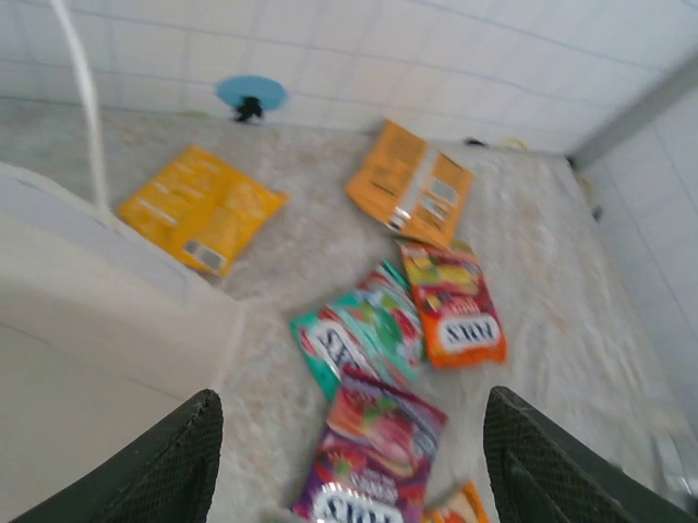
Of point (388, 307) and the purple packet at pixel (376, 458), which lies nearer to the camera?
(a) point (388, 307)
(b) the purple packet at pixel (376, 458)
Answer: (b)
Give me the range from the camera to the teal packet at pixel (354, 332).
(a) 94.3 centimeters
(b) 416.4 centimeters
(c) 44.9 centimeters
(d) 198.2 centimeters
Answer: (c)
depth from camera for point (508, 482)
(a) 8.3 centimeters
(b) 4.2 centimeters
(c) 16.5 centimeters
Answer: (a)
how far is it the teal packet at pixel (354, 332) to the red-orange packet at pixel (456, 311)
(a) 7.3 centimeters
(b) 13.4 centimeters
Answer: (b)
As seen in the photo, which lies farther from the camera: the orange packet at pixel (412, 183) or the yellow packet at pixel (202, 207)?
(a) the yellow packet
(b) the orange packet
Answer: (b)
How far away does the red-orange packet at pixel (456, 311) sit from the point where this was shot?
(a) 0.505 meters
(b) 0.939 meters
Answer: (a)
